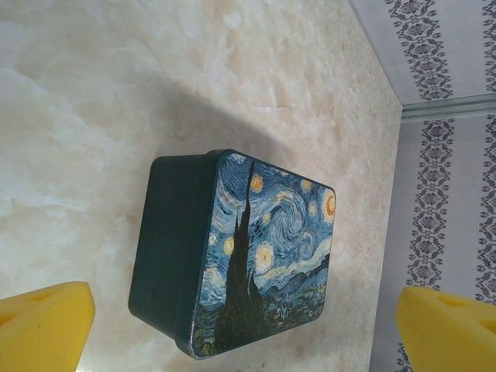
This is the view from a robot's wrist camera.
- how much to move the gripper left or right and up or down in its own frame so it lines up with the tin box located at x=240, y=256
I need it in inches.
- It's 0.1 in to the left and 2.2 in down.
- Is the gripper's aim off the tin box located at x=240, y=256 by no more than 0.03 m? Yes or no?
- no
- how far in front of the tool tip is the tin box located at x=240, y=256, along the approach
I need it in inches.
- 3.7 in or so.
